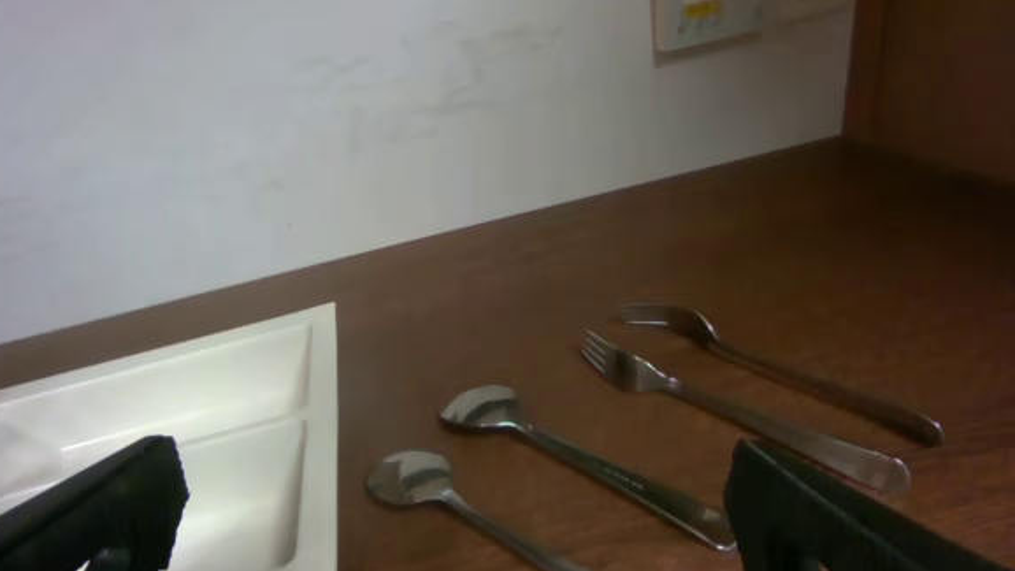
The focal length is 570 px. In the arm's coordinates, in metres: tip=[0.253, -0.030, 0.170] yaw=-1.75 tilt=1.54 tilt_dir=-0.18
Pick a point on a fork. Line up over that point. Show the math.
Fork: pixel (877, 469)
Going straight down, the gripper lands: below the picture
Error right in the picture ≈ 0.177 m
Error up in the picture ≈ 0.132 m
Picture right, in the arm's axes = (cos(yaw), sin(yaw)) = (cos(-1.75), sin(-1.75)) = (-0.178, -0.984)
Picture up, in the arm's axes = (-sin(yaw), cos(yaw)) = (0.984, -0.178)
Move = error right × picture right + error up × picture up = 0.177 × (-0.178, -0.984) + 0.132 × (0.984, -0.178) = (0.098, -0.198) m
Goal = tip + move = (0.253, -0.030) + (0.098, -0.198) = (0.351, -0.228) m
Distance to move = √(0.098² + (-0.198)²) = 0.221 m
Lined up before the move (within 0.02 m)? 0.221 ≥ 0.02, so no
